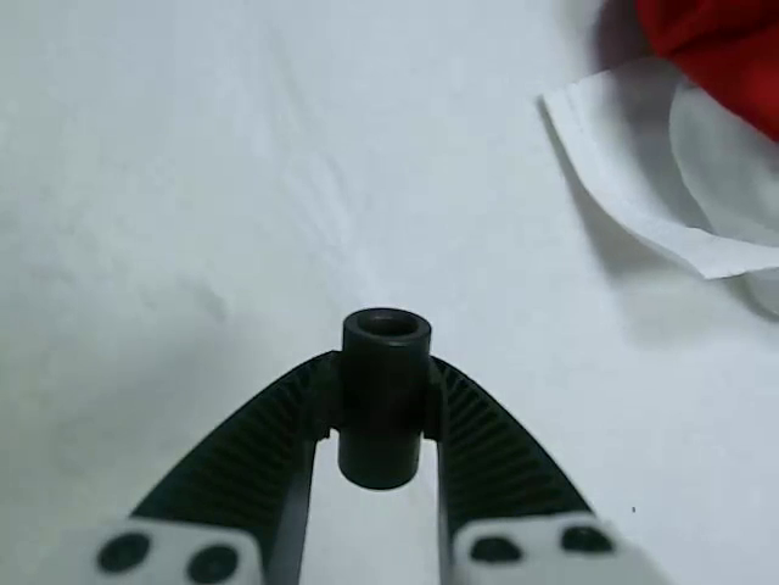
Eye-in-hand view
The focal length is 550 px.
Question: I'm curious how wide the black sleeve at x=386, y=340 is.
Answer: 2.2 cm

Question: Find the depth of the black sleeve at x=386, y=340.
Answer: 12.5 cm

Question: What would the black sleeve at x=386, y=340 measure tip to tip?
Answer: 4.5 cm

